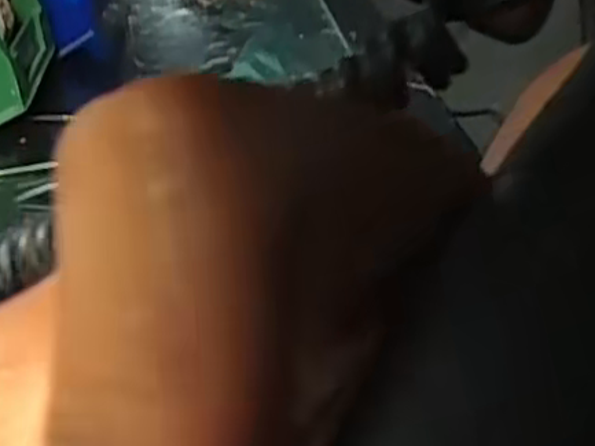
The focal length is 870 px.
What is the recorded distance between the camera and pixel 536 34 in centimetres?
82.7

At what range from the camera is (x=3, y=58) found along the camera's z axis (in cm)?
41.0

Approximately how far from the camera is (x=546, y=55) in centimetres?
86.5

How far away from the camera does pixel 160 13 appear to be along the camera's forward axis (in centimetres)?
60.5

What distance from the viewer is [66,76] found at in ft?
1.767

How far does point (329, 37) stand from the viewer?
1.831 feet

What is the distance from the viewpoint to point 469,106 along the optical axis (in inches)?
32.68
